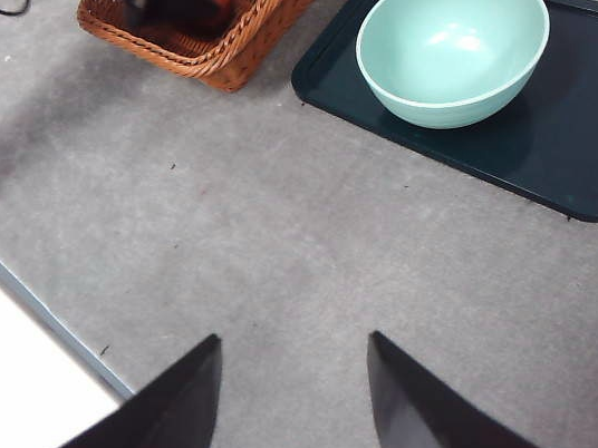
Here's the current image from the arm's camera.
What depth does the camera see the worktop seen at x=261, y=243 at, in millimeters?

~369 mm

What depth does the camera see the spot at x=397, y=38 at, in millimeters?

~384 mm

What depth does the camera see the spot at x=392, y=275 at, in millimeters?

~332 mm

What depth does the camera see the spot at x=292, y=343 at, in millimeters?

~330 mm

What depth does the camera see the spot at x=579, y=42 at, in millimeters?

~367 mm

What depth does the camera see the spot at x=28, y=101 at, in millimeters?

~523 mm

